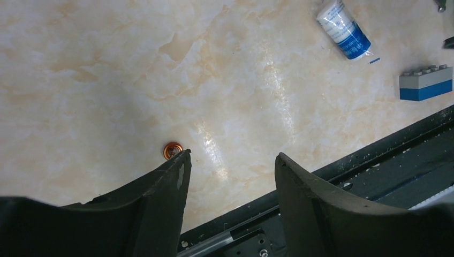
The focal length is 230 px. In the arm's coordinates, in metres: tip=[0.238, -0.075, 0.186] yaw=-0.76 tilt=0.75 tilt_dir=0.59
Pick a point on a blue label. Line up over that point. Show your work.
Blue label: pixel (355, 45)
Spot straight below the gripper: (206, 125)
Gap right in the picture ≈ 0.199 m
Gap up in the picture ≈ 0.107 m
Picture right, in the arm's axes = (cos(yaw), sin(yaw)) = (cos(-0.76), sin(-0.76)) = (0.725, -0.689)
Picture up, in the arm's axes = (-sin(yaw), cos(yaw)) = (0.689, 0.725)
Move = gap right × picture right + gap up × picture up = 0.199 × (0.725, -0.689) + 0.107 × (0.689, 0.725) = (0.218, -0.060) m
New position = tip + move = (0.238, -0.075) + (0.218, -0.060) = (0.456, -0.135) m
Distance to move = √(0.218² + (-0.060)²) = 0.226 m
Lined up before the move (within 0.02 m)? 0.226 ≥ 0.02, so no
